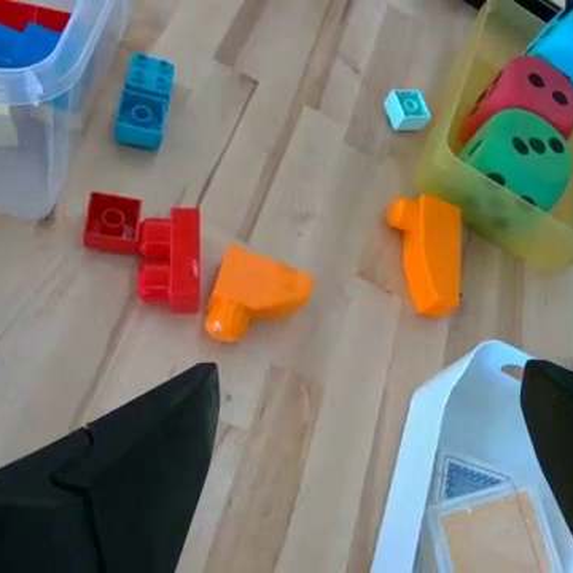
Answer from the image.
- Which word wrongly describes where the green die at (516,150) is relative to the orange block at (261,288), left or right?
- left
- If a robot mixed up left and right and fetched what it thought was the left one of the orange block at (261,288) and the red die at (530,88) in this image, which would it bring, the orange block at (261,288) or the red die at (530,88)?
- the red die
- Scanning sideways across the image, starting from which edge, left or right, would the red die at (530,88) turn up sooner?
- right
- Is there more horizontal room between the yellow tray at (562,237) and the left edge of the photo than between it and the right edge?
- yes
